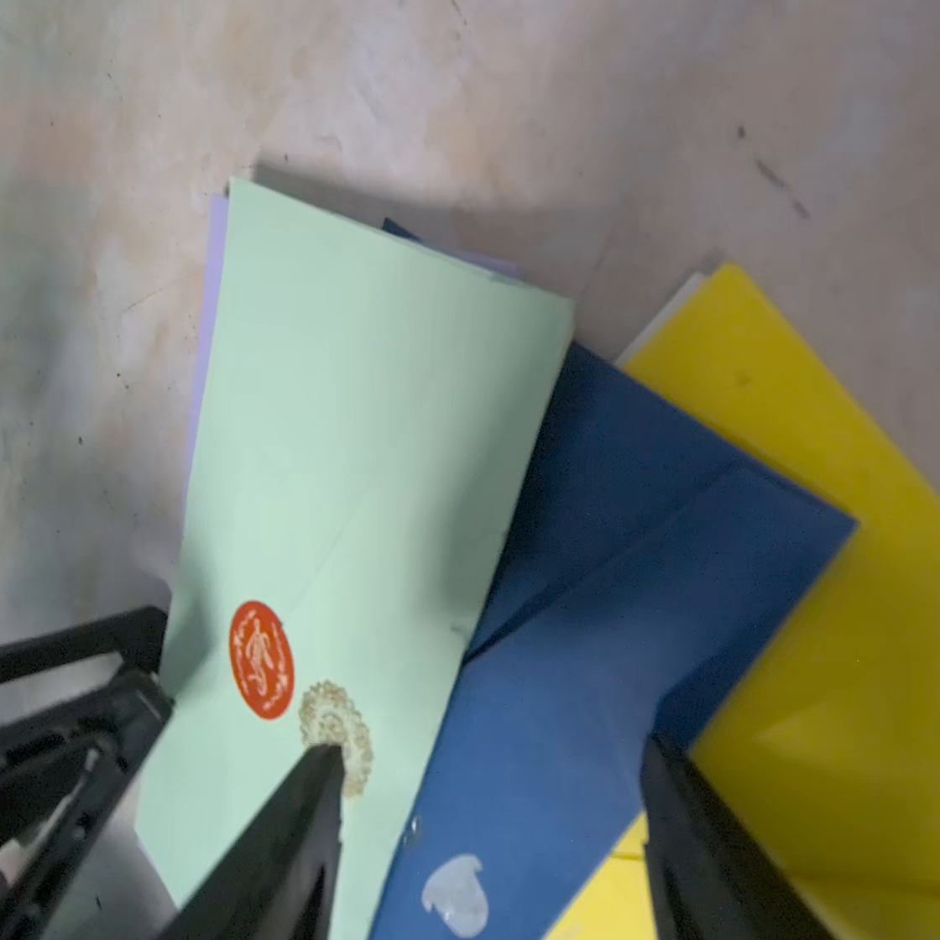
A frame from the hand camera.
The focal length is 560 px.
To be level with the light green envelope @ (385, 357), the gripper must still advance 4.8 centimeters.
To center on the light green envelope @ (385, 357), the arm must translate left.
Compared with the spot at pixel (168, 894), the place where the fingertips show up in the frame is higher.
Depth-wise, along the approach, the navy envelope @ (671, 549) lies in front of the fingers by 1.4 centimeters.
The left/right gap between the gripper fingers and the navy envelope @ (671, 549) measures 3.2 centimeters right.
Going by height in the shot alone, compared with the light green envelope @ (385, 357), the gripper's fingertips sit lower.
